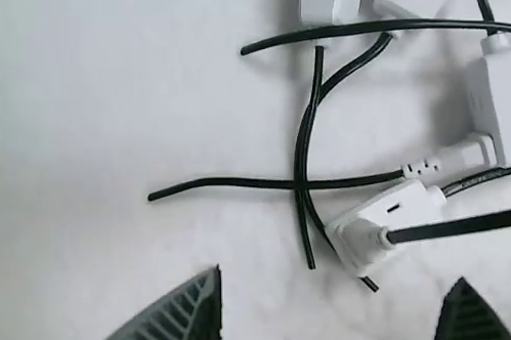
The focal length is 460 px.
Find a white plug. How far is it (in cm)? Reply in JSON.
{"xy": [411, 204], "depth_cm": 21.3}
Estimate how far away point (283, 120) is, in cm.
23.0
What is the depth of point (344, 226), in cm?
21.4
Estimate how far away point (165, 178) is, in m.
0.239
